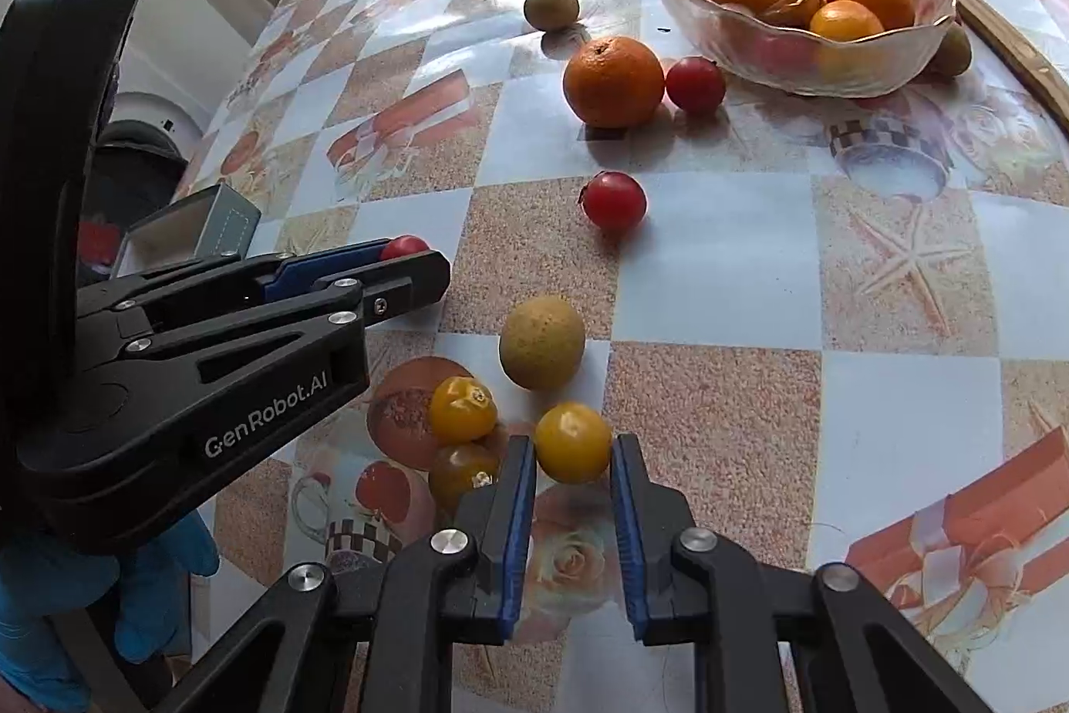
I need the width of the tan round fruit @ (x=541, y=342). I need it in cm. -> 2.5
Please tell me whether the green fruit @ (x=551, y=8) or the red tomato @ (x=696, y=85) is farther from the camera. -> green fruit
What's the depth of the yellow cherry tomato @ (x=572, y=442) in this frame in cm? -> 12.2
